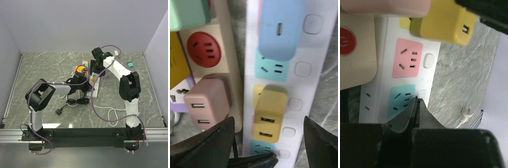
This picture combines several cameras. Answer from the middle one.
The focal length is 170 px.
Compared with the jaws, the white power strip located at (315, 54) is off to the right.
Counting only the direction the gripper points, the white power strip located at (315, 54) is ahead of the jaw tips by 5.3 cm.
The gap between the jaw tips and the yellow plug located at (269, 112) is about 1.0 cm.
